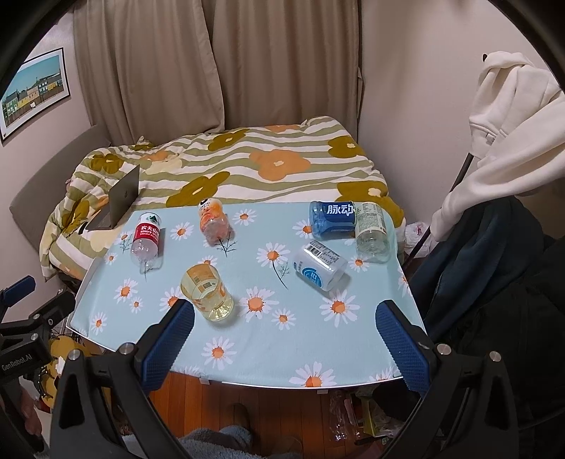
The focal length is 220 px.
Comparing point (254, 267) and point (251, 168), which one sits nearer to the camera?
point (254, 267)

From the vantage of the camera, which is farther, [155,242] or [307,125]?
[307,125]

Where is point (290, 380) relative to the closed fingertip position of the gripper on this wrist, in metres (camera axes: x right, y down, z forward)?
(0.009, 0.158, 0.128)

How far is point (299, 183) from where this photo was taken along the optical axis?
879mm

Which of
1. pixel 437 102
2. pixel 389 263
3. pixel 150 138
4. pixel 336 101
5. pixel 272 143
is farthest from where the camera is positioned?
pixel 150 138

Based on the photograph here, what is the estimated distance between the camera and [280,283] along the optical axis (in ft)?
1.22

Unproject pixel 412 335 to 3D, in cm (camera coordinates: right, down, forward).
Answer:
(5.6, 4.1, 7.5)

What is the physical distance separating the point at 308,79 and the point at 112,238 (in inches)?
62.43

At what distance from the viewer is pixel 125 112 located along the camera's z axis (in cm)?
119.2

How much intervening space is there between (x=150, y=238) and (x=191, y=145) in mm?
1085

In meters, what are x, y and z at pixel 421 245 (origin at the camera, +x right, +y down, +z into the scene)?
(0.429, 0.013, 0.576)

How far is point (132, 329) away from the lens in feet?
1.00

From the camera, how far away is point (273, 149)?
108.8 cm

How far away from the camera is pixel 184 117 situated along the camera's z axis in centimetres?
133.2

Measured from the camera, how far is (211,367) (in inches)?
10.69

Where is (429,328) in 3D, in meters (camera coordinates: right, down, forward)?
(0.281, 0.167, 0.321)

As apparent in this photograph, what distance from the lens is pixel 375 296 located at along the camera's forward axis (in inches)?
13.44

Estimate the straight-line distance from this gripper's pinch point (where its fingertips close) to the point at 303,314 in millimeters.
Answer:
218

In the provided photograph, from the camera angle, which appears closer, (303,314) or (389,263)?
(303,314)

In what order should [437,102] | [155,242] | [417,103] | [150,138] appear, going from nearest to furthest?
[155,242]
[437,102]
[417,103]
[150,138]

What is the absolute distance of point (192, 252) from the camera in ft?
1.40

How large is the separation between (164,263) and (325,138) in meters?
1.12

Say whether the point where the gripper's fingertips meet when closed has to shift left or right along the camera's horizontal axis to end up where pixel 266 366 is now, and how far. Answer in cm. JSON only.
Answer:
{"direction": "left", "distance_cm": 2.5}

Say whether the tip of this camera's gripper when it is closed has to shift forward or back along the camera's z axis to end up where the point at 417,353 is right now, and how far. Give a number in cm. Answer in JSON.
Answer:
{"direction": "back", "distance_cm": 6.3}

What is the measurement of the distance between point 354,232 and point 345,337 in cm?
22.5

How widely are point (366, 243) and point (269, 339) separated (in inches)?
9.26

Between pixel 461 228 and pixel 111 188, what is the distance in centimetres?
108.0
